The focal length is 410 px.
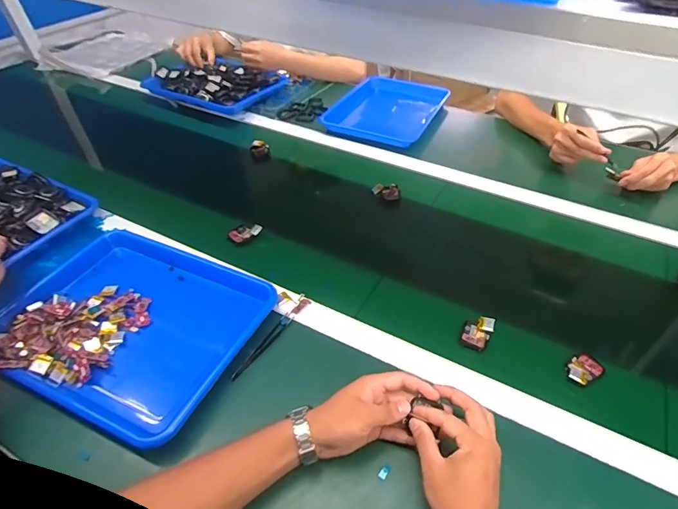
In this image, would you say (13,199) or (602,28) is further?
(13,199)

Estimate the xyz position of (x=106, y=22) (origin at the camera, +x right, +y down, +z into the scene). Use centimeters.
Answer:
(-102.6, -103.6, 194.3)

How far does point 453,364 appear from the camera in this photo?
0.54 metres

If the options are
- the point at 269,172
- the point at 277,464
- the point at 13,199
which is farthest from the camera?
the point at 269,172

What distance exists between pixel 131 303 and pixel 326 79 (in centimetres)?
80.6

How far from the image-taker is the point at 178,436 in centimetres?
49.4

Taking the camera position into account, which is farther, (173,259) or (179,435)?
(173,259)

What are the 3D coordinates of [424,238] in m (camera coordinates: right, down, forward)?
(0.152, -0.029, 0.708)

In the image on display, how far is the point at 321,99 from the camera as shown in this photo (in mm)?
1079

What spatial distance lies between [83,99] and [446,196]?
1.17 metres

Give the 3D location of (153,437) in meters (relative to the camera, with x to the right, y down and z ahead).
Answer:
(-0.196, 0.196, 0.462)

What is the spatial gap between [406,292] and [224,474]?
13.02 inches

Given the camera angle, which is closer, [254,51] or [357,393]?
[357,393]

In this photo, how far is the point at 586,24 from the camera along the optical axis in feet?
0.79

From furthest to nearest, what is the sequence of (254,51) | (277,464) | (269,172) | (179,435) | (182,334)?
(269,172), (254,51), (182,334), (179,435), (277,464)

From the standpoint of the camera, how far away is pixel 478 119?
40.03 inches

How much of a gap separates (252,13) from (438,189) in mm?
517

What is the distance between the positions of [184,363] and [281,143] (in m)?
0.99

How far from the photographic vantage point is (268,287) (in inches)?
23.55

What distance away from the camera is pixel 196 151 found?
1720mm

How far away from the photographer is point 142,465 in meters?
0.48

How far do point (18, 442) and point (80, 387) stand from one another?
7.5 cm

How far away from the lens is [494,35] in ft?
0.88
